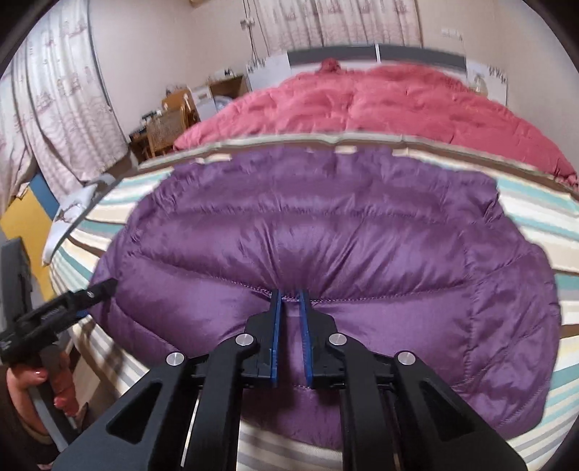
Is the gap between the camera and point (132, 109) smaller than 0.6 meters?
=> no
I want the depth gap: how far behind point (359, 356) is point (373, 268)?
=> by 0.050 meters
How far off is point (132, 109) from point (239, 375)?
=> I'd say 2.422 meters.
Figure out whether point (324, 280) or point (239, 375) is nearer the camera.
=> It looks like point (239, 375) is nearer.
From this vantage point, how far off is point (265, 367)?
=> Roughly 0.071 meters from the viewpoint.
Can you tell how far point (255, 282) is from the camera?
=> Somewhere near 0.135 meters.
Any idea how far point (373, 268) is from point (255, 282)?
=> About 0.071 meters.
